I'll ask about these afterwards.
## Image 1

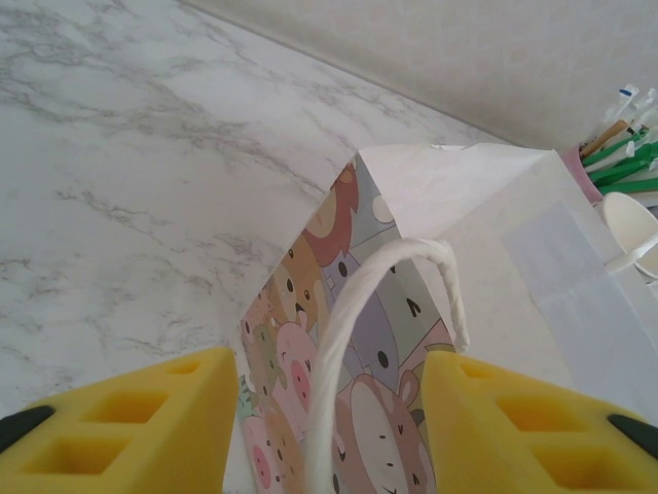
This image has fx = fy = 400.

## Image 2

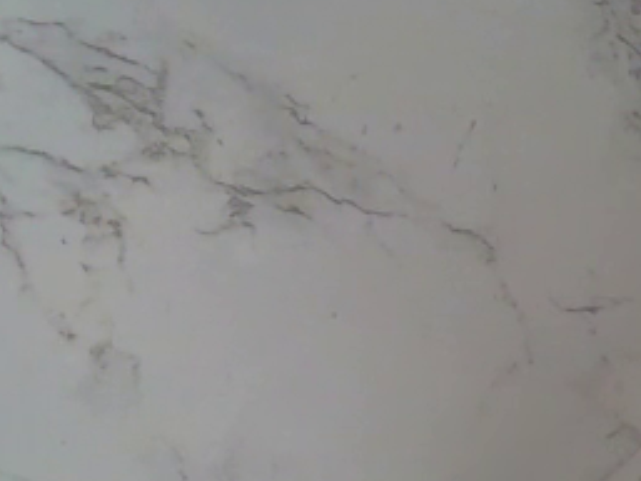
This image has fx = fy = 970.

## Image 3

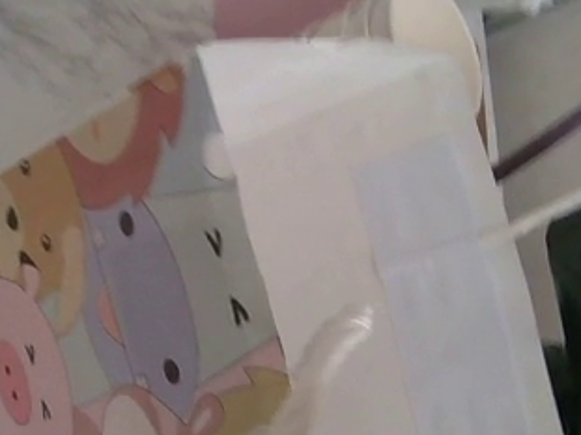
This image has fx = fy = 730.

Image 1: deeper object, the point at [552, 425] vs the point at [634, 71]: The point at [634, 71]
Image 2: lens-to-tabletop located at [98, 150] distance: 22.7 centimeters
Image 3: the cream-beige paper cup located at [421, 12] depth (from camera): 40.9 centimeters
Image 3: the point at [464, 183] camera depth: 21.3 centimeters
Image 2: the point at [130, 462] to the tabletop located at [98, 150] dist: 7.3 centimeters
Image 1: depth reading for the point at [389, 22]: 56.3 centimeters
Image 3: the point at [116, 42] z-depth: 49.3 centimeters
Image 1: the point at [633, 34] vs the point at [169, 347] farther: The point at [633, 34]
